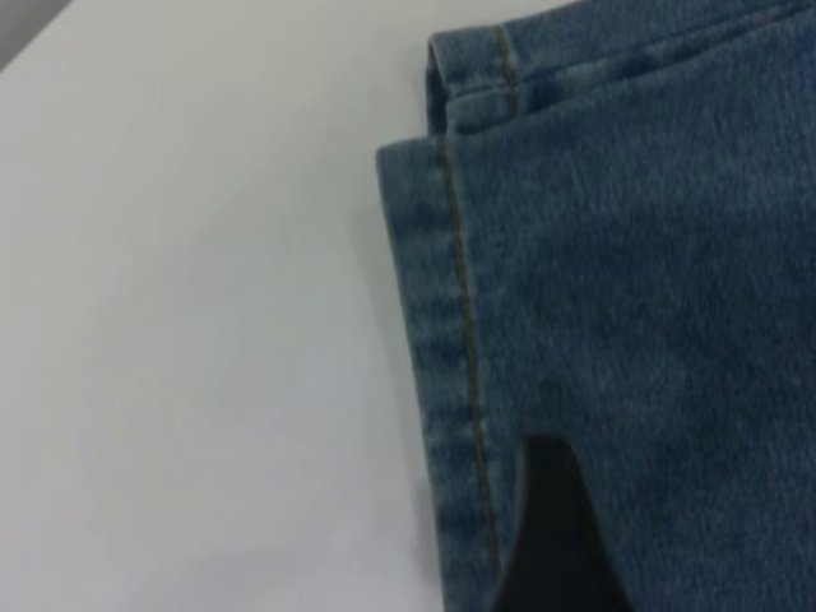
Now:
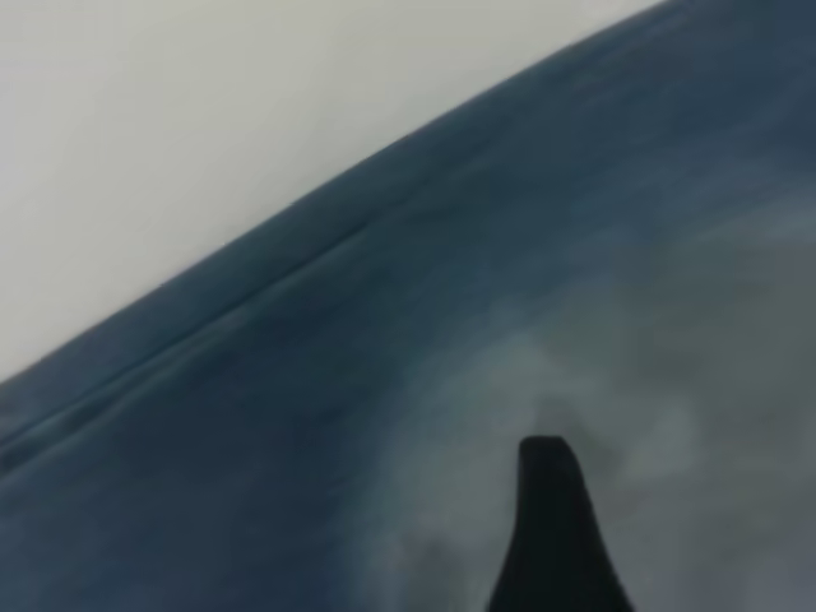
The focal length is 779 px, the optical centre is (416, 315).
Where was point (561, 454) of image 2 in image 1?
on the gripper
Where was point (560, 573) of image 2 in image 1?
on the gripper
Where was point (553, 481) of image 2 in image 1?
on the gripper
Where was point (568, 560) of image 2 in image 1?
on the gripper
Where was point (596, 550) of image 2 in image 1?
on the gripper
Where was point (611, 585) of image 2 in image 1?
on the gripper
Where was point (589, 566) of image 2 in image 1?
on the gripper
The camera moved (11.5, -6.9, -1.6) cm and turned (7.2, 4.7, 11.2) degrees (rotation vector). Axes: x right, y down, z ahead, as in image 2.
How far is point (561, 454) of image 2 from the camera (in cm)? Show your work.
In image 1: it moves with the camera, so can't triangulate
Depth by eye: about 11.8 cm
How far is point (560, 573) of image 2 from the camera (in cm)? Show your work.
In image 1: it moves with the camera, so can't triangulate
Depth by eye: about 8.8 cm
